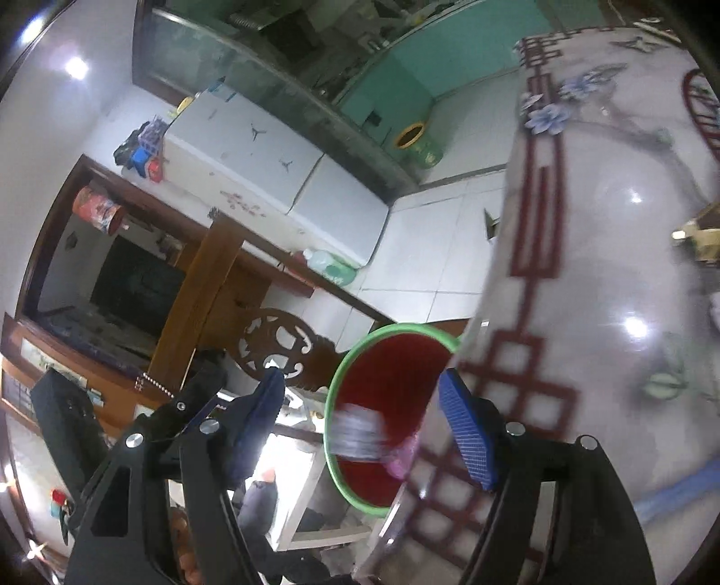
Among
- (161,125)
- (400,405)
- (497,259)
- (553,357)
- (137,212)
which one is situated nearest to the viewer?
(553,357)

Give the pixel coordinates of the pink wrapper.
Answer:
[400,459]

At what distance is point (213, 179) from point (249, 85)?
0.617m

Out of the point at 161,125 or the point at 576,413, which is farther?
the point at 161,125

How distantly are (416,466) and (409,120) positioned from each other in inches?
94.88

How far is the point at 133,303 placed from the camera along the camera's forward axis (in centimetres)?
231.0

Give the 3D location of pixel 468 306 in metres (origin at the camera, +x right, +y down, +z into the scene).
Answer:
(0.449, 0.010, 1.090)

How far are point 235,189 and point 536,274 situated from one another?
1484 mm

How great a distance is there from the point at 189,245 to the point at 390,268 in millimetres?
2120

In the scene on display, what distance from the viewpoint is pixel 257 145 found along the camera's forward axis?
121.5 cm

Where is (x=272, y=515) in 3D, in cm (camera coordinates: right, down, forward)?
(-28.6, 68.9, 66.9)

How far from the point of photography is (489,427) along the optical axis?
78 mm

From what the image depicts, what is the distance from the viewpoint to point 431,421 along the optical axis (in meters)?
0.217

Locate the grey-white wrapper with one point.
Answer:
(360, 431)

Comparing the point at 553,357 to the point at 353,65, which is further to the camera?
the point at 353,65

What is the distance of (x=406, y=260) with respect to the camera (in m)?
1.503

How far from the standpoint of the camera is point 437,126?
1893mm

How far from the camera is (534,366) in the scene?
162 millimetres

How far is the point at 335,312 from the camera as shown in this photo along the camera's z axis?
1.805 meters
